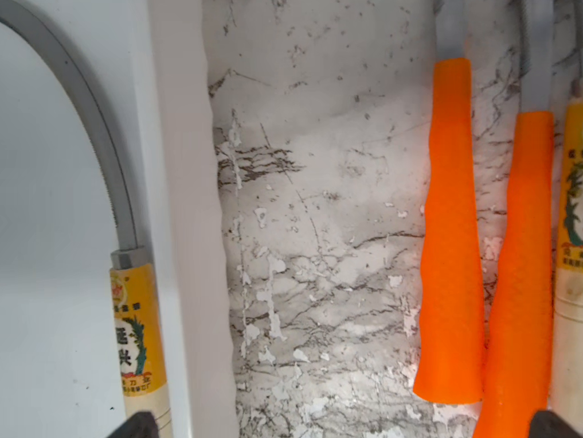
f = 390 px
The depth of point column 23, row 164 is 23 centimetres.
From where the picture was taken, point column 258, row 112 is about 19 centimetres away.
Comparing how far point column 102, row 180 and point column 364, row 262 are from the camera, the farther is point column 102, row 180.
